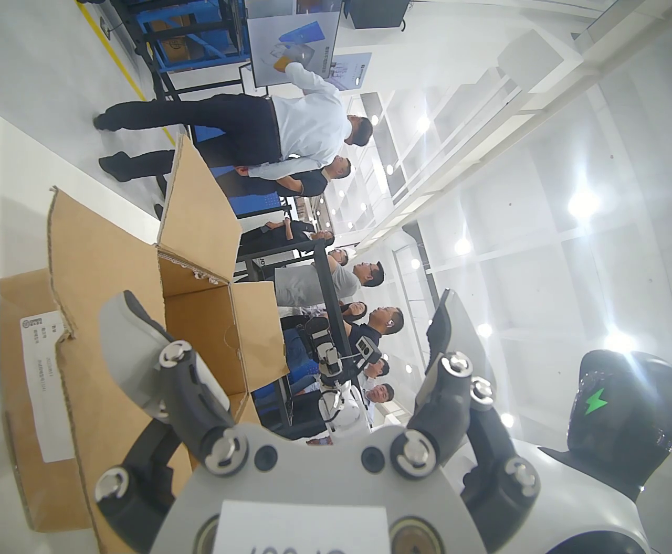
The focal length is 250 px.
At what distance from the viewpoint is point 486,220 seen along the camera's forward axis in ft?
14.70

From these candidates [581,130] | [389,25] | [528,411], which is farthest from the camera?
[528,411]

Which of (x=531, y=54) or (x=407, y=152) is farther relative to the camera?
(x=407, y=152)

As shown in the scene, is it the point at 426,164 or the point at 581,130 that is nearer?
the point at 581,130

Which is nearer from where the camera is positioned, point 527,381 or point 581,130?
point 581,130

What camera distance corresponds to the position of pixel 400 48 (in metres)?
2.77

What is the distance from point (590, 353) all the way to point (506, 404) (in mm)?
5384

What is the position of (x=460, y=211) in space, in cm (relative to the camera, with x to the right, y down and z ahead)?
(274.8, -138.2, 491.3)

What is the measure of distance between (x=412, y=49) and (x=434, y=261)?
389.7 cm

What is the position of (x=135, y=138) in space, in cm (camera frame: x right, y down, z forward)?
(-136.9, -105.2, 176.2)

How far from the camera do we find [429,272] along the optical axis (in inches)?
229.50

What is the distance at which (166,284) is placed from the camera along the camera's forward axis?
391 mm

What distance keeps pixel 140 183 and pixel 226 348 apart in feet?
5.96

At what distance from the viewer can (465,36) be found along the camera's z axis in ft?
9.03

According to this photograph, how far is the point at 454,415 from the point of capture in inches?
2.65

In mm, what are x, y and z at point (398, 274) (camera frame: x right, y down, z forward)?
(1991, -172, 6491)

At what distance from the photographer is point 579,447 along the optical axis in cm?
41.6

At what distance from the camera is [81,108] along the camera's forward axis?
118.8 centimetres

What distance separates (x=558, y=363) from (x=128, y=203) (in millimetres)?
5563

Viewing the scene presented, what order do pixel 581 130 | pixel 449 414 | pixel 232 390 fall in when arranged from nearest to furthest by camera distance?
1. pixel 449 414
2. pixel 232 390
3. pixel 581 130

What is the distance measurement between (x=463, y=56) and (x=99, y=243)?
4494 millimetres

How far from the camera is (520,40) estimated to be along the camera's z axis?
9.390 feet

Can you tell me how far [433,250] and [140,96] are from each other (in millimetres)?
5486
